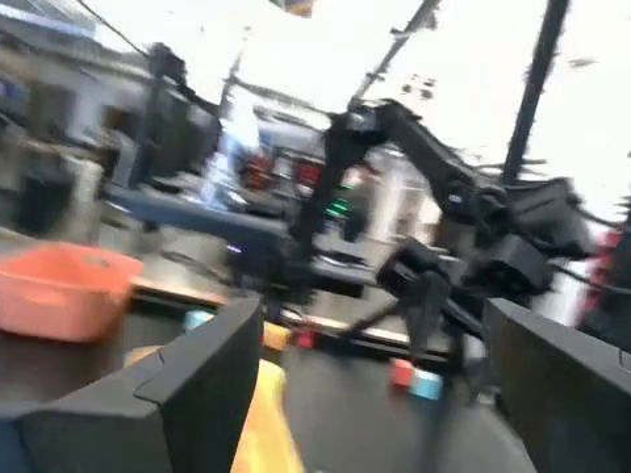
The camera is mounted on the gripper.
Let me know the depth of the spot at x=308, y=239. 72.7 centimeters
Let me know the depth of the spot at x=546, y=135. 328.8 centimeters
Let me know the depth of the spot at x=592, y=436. 6.5 centimeters
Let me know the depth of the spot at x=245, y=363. 9.1 centimeters
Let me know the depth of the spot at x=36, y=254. 65.6 centimeters
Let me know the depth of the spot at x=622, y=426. 5.9 centimeters
